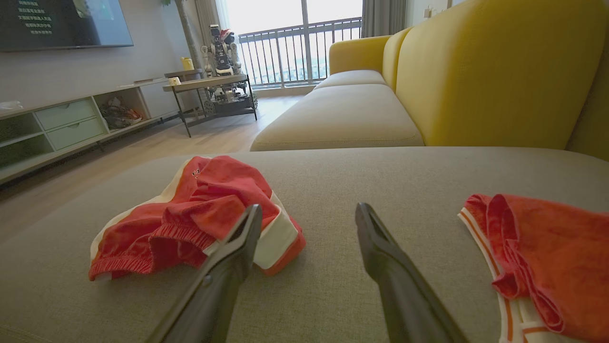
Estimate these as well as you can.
### Need depth of pixel column 284, row 164 from the camera.
about 18.3 inches

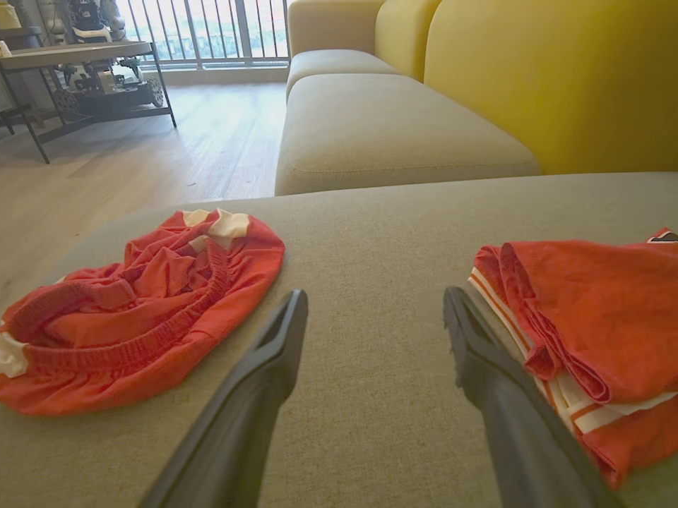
### Need depth of pixel column 202, row 324 from the camera.
about 10.0 inches

